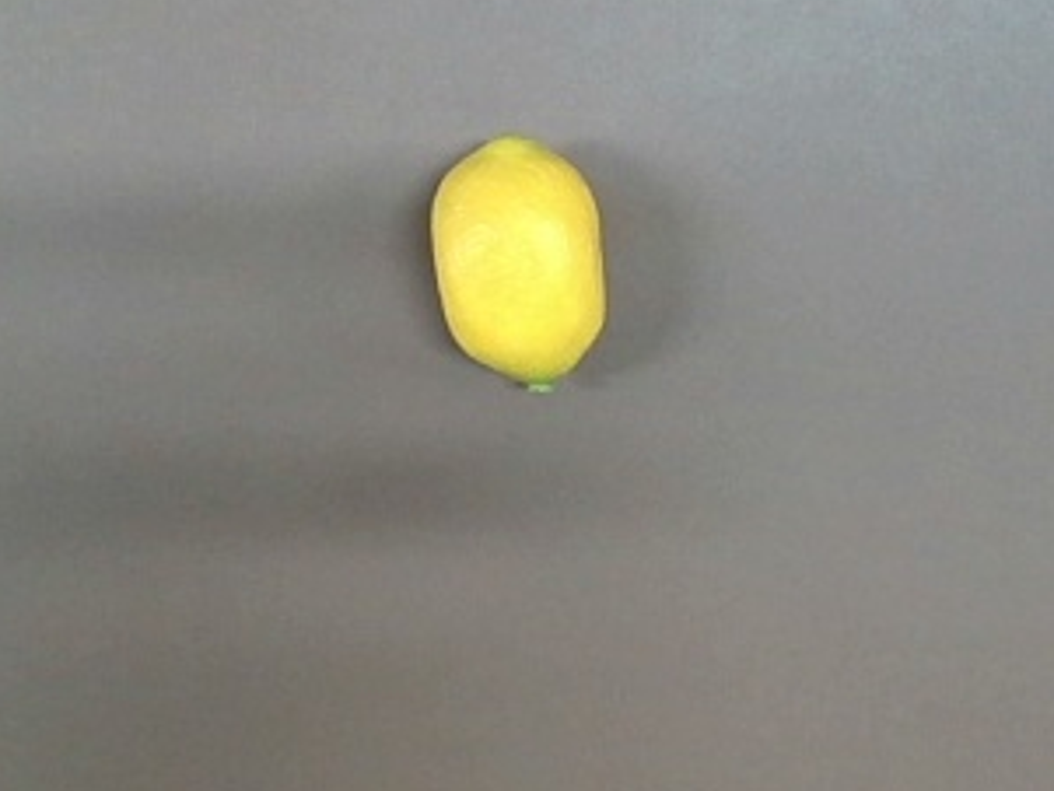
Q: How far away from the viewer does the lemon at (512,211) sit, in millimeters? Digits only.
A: 452
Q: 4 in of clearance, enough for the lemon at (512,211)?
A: yes
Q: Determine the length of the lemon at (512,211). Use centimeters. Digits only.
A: 8.7
